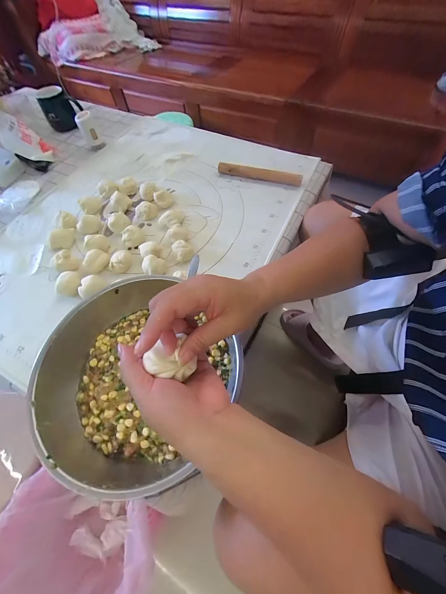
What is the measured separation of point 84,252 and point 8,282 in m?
0.158

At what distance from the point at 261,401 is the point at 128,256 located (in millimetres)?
619

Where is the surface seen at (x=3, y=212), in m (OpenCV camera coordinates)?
(-0.546, -0.210, 0.581)

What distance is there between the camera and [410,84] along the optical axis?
3.796ft

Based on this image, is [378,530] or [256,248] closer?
[378,530]

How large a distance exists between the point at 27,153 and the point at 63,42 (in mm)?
1459

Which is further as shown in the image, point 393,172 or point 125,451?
point 393,172

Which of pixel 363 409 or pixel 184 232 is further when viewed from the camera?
pixel 184 232

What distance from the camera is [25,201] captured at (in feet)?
1.925

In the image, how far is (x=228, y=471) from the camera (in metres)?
0.180

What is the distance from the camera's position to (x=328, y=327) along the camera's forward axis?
497mm

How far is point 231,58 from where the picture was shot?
4.527 feet

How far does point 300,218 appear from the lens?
525 millimetres

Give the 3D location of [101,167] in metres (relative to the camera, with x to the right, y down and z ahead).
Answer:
(-0.346, -0.367, 0.662)

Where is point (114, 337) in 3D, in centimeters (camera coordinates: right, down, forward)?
(-17.5, 6.4, 37.4)

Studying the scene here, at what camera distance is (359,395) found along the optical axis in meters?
0.397

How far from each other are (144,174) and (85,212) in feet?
0.595

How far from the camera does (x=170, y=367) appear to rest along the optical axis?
0.701 ft

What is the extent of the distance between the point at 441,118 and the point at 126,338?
4.914 ft

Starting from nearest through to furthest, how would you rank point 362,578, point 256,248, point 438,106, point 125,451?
1. point 362,578
2. point 125,451
3. point 256,248
4. point 438,106

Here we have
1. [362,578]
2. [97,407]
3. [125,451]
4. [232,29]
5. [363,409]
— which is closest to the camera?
[362,578]

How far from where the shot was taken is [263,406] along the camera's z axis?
773 millimetres

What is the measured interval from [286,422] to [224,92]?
1.477 metres
